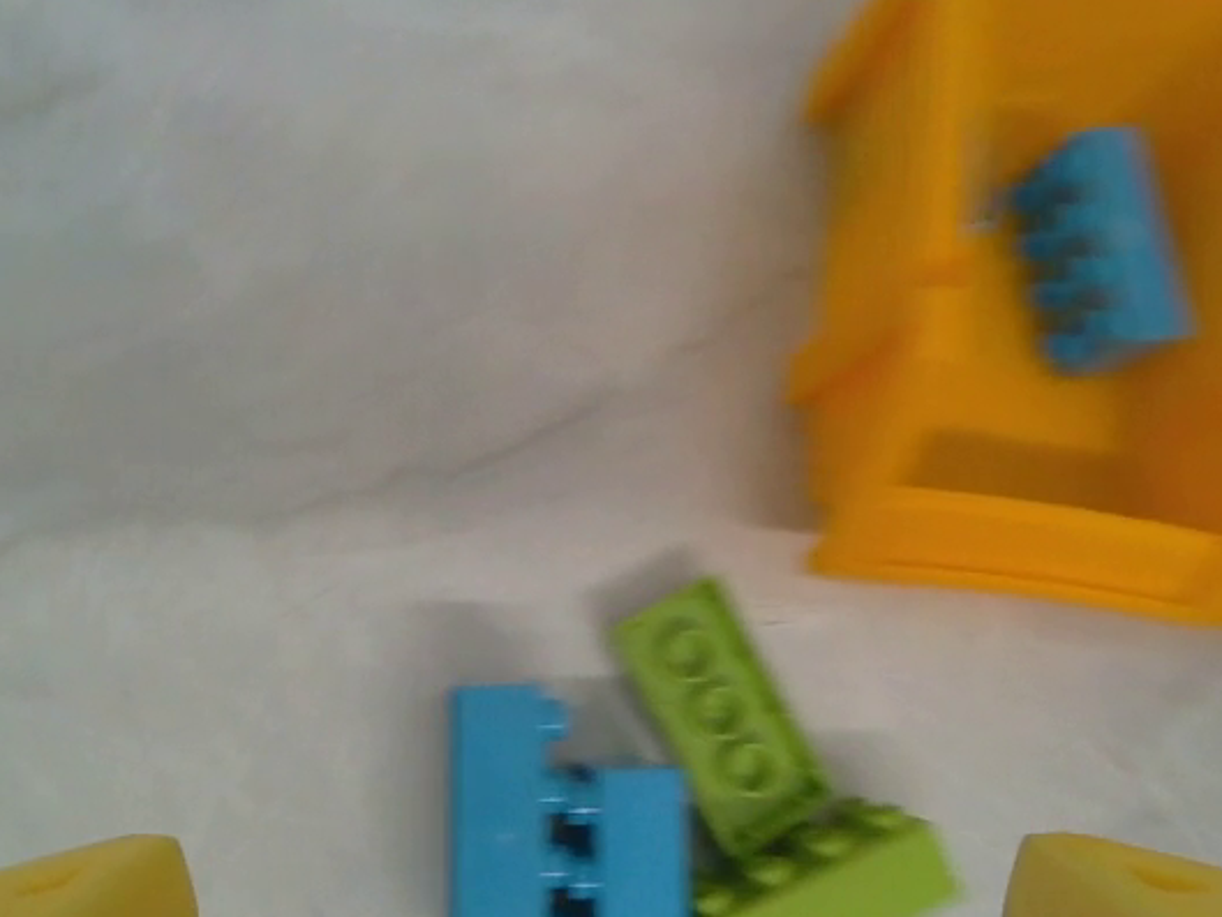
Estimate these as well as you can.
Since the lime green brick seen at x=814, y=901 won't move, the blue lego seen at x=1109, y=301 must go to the left in the image to meet it.
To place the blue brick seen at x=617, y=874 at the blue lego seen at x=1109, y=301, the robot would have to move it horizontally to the right in the image.
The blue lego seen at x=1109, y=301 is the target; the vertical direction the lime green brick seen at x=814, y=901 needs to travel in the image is up.
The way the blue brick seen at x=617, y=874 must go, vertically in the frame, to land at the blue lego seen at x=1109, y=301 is up.
